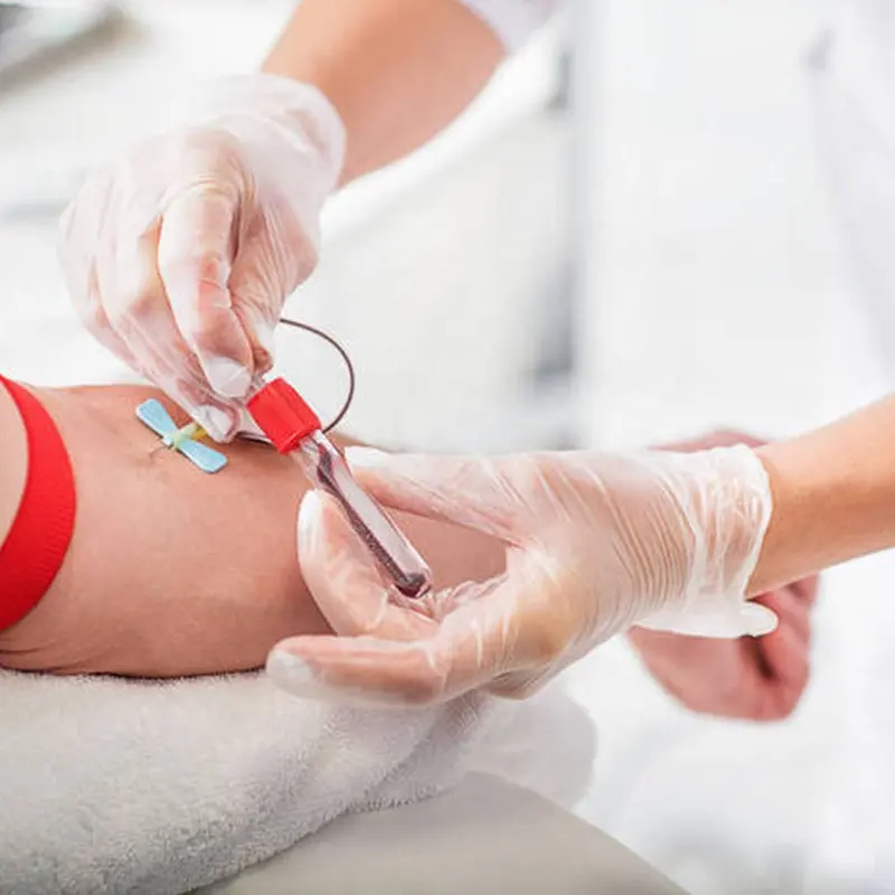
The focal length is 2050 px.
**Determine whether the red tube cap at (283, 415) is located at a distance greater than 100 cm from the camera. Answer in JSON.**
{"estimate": false}

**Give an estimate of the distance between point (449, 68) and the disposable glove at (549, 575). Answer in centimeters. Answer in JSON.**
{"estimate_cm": 35.8}

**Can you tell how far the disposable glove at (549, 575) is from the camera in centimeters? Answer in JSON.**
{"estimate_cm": 70.0}

